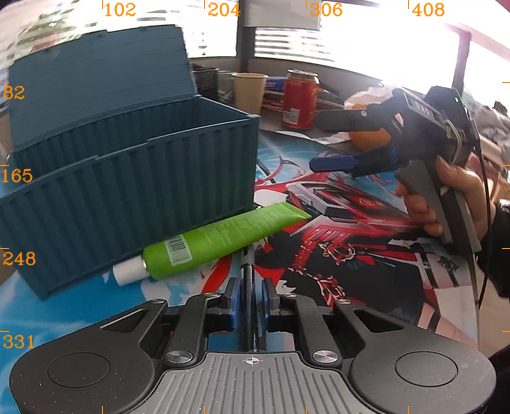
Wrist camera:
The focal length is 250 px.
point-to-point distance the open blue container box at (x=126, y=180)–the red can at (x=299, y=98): 38.3 cm
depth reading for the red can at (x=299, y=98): 43.7 cm
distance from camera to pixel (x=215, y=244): 18.5 cm
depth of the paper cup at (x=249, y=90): 50.3 cm
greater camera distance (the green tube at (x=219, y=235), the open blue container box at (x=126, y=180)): The green tube
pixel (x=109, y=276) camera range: 17.1 cm
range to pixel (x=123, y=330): 7.1 cm
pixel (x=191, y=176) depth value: 18.3 cm
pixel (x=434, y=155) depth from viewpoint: 19.9 cm
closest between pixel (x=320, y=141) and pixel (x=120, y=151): Pixel (x=120, y=151)
